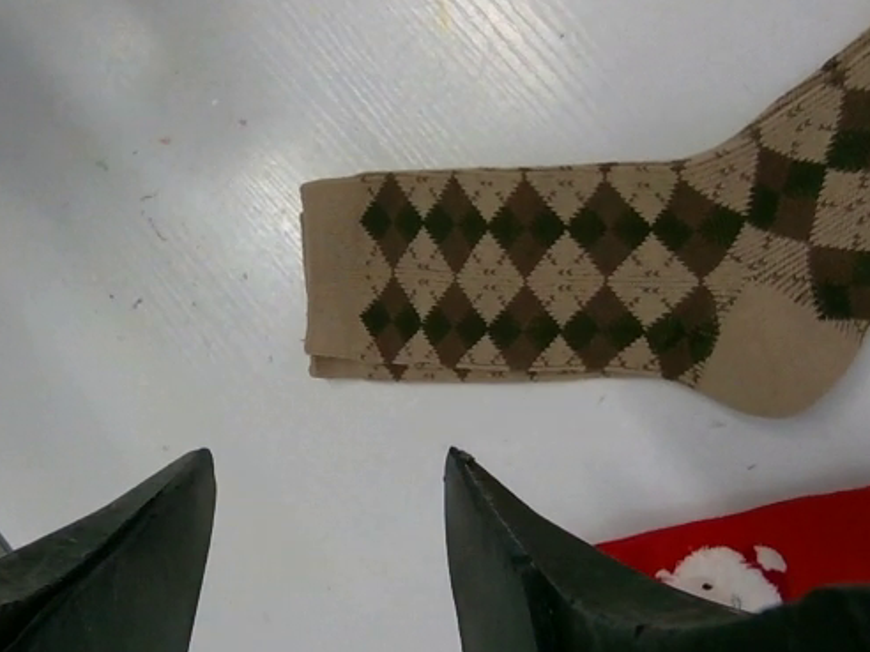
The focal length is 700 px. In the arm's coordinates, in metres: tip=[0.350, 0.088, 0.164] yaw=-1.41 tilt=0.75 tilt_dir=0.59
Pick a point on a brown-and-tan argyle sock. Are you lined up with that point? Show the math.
Brown-and-tan argyle sock: at (729, 271)
Going straight down, the gripper lands at: (472, 360)
Error right in the image ~ 0.088 m
Error up in the image ~ 0.037 m
Image right, in the arm's axes = (cos(yaw), sin(yaw)) = (cos(-1.41), sin(-1.41)) = (0.160, -0.987)
Image up, in the arm's axes = (-sin(yaw), cos(yaw)) = (0.987, 0.160)
Move = error right * image right + error up * image up = 0.088 * (0.160, -0.987) + 0.037 * (0.987, 0.160) = (0.051, -0.081) m
New position = tip + move = (0.350, 0.088) + (0.051, -0.081) = (0.401, 0.007) m
Length of the move = sqrt(0.051**2 + (-0.081)**2) = 0.096 m
Lined up (within 0.02 m)? 0.096 >= 0.02, so no
